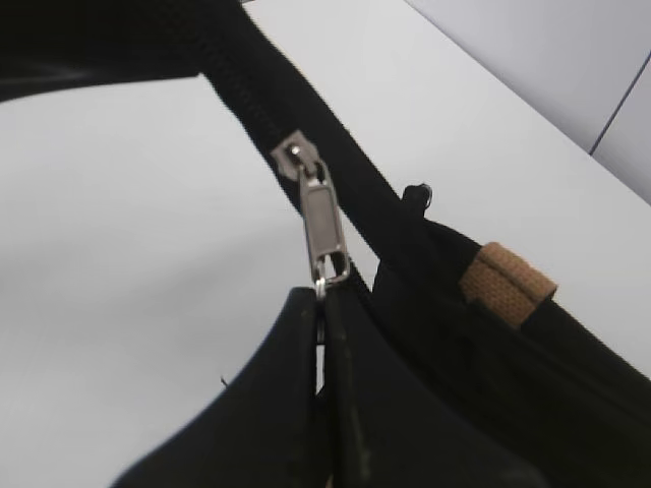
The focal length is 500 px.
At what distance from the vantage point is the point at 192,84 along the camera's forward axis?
483mm

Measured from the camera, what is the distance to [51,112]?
459mm

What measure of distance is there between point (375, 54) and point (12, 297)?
39.0 centimetres

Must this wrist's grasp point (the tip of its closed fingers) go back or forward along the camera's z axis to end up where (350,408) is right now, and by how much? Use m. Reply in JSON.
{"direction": "back", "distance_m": 0.049}

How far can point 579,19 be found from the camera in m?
0.430

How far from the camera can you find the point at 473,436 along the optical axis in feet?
0.213

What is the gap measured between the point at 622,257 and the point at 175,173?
0.355 metres

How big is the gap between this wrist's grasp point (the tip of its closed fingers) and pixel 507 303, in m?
0.075

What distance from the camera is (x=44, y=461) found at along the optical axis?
11.41 inches

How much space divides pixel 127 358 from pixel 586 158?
398 millimetres

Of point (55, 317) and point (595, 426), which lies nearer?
point (595, 426)

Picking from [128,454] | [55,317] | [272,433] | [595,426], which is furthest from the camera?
[55,317]

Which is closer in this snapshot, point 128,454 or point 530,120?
point 128,454

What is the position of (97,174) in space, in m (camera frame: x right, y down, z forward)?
(-0.191, -0.042, 0.416)

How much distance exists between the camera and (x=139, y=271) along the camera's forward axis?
363mm

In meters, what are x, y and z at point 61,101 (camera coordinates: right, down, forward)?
(-0.248, -0.116, 0.468)

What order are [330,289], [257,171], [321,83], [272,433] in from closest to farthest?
[272,433], [330,289], [257,171], [321,83]

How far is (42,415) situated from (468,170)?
0.355 m

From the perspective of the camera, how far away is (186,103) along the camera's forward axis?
1.539 feet

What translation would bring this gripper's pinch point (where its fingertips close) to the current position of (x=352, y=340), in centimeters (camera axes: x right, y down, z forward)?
(0.6, -0.4, -2.9)

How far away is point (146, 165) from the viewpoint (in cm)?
42.2

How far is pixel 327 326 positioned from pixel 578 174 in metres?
0.391

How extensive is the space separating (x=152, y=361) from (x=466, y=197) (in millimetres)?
264

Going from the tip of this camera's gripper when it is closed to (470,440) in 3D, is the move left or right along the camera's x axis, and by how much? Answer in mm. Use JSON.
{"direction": "right", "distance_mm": 19}

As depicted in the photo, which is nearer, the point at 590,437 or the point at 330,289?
the point at 330,289

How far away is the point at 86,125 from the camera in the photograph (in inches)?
17.71

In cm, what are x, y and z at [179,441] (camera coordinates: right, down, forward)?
(-1.9, 2.7, 6.3)
